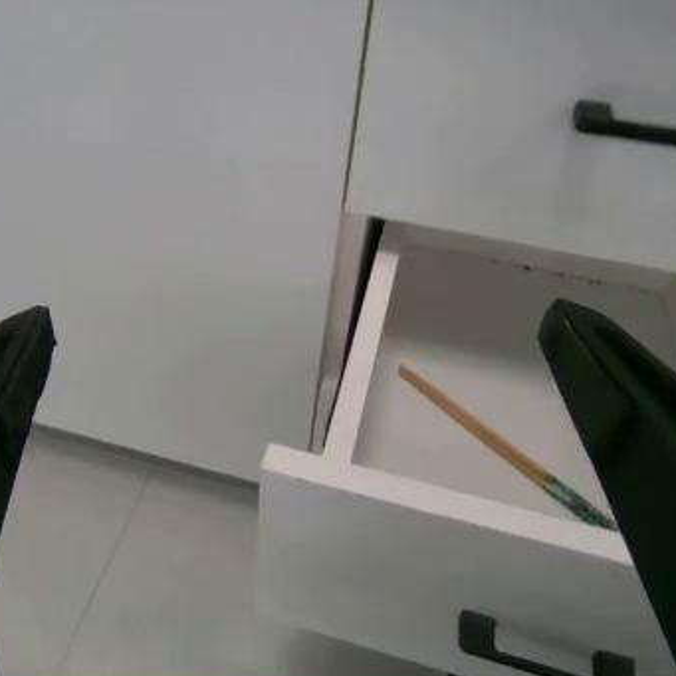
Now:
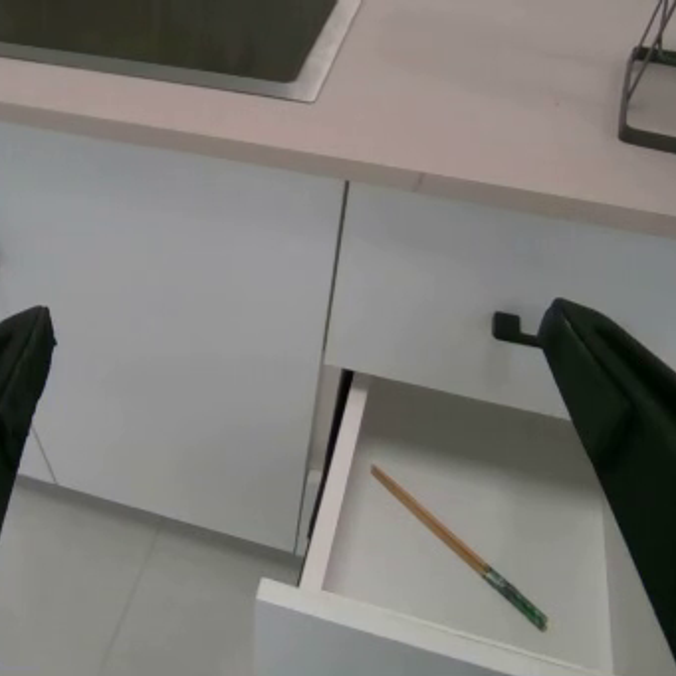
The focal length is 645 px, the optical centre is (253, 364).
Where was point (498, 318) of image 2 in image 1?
[582, 107]
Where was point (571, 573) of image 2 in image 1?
hidden
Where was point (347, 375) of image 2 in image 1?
[375, 228]
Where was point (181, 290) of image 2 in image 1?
[164, 109]
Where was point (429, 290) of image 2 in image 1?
[489, 70]
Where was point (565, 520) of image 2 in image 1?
hidden
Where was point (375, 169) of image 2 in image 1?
out of view
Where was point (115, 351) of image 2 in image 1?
[87, 217]
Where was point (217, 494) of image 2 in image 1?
[213, 418]
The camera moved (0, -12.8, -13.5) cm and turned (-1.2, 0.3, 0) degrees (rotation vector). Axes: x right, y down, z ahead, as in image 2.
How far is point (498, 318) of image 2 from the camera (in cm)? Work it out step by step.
Same point in image 1: (582, 107)
Lens distortion: small
With the camera's turn undone = (582, 107) rotated by (1.2, -0.3, 0) degrees = (581, 92)
Parallax in y = 92 - 318 = -226 px
Pixels from centre = 92 - 364 = -272 px
Depth = (focal length × move down - pixels from centre × move ahead) / parallax = (645 × (-12.8) - (-272) × (-13.5)) / (-226) = (-8256 - 3672) / (-226) = -11928 / (-226) = 52.8 cm
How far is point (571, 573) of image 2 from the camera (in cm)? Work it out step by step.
Same point in image 1: hidden, so can't triangulate
Depth by eye ≈ 67.6 cm
